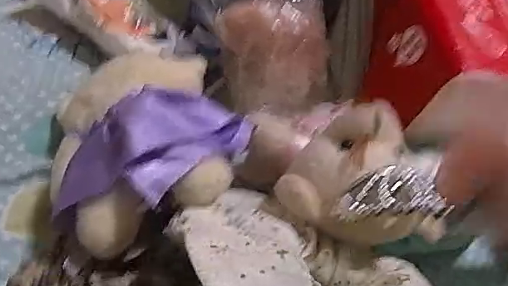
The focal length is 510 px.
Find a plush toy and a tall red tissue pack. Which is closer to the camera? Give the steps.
Plush toy: at (145, 137), depth ~ 12.9 cm
Tall red tissue pack: at (426, 13), depth ~ 19.4 cm
Comparison: 12.9 < 19.4
Closer: plush toy
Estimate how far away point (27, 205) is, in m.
0.18
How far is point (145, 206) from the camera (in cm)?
13.0
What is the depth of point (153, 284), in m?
0.12
